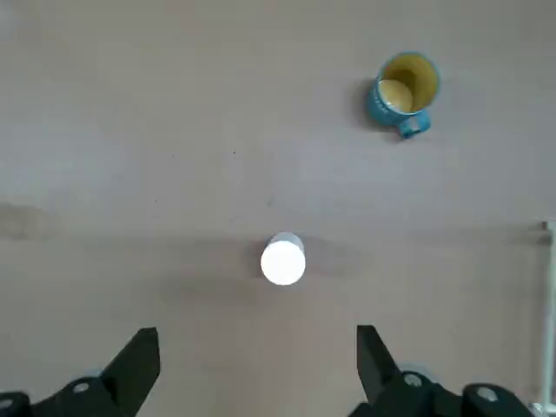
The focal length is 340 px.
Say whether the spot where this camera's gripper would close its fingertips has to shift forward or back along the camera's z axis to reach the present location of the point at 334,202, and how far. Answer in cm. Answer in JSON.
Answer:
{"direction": "forward", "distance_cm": 40.0}

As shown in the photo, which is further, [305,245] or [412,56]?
[305,245]

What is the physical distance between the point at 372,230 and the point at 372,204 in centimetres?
4.3

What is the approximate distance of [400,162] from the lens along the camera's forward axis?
1.800 feet

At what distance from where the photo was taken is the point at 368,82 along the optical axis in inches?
21.46

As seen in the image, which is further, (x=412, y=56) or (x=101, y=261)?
(x=101, y=261)

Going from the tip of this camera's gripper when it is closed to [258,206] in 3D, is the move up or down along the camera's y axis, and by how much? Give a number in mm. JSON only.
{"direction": "up", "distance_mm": 61}

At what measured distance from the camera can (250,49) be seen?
1.809 ft

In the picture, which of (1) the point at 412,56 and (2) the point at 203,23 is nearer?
(1) the point at 412,56

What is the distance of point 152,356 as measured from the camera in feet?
0.436

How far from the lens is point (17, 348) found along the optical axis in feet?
1.931

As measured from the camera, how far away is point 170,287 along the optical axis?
0.573 m

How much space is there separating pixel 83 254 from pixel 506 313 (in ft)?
2.358

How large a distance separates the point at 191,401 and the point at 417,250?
1.521ft

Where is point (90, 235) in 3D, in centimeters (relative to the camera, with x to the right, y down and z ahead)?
(-32.5, 4.5, 57.6)

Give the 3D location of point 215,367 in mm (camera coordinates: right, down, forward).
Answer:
(-109, 270, 575)

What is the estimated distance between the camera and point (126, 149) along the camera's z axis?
0.568 meters

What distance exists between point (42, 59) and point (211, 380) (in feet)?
2.037

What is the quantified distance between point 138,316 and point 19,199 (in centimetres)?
29.1

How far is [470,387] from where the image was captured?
0.095 metres

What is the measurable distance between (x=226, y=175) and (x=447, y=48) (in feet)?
1.359

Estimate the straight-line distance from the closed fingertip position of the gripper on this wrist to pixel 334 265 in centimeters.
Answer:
41.8

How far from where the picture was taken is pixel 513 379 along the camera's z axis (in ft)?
1.814

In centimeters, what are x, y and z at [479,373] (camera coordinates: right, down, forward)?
(33.4, 27.2, 55.5)

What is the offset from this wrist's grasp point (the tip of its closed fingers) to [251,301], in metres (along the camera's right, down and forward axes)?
(-0.038, 0.101, 0.412)
